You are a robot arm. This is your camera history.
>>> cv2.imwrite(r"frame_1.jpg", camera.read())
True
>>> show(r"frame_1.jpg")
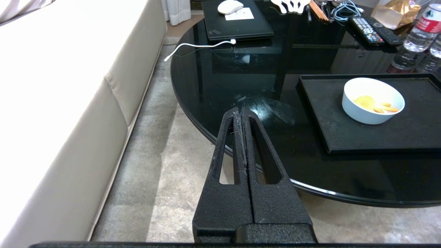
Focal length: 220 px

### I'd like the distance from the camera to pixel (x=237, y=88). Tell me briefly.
59.9 cm.

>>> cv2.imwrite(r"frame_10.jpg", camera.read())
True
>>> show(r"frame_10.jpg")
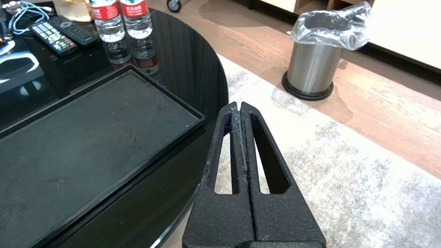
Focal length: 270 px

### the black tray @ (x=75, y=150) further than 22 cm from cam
Yes.

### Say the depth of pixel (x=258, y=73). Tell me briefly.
Close to 133.9 cm.

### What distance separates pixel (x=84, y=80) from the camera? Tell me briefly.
Somewhere near 59.6 cm.

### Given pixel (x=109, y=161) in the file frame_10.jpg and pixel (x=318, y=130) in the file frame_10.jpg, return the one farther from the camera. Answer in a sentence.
That would be pixel (x=318, y=130) in the file frame_10.jpg.

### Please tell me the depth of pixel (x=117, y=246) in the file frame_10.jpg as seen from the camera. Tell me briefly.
35.1 cm from the camera.

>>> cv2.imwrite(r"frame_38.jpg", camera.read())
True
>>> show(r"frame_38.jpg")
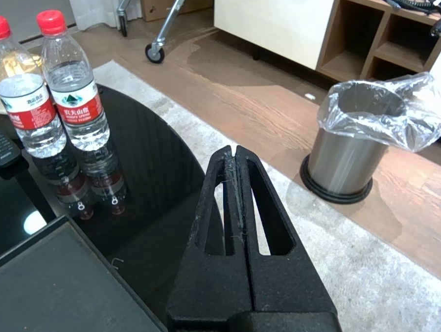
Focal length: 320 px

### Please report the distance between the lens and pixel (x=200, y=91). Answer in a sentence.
Its depth is about 144.8 cm.

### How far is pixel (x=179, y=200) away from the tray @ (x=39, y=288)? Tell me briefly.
About 20.4 cm.

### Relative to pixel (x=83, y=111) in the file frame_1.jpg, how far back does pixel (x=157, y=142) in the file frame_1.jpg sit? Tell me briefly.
by 46.9 cm

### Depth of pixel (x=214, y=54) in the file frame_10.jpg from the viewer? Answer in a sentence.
The camera is 65.8 cm from pixel (x=214, y=54) in the file frame_10.jpg.

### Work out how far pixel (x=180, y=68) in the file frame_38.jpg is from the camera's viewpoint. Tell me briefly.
Close to 158.0 cm.

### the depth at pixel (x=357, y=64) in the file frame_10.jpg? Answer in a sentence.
I'd say 138.2 cm.

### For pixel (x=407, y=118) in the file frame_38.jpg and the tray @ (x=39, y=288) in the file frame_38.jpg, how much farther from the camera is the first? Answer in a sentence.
That's about 46.6 cm.

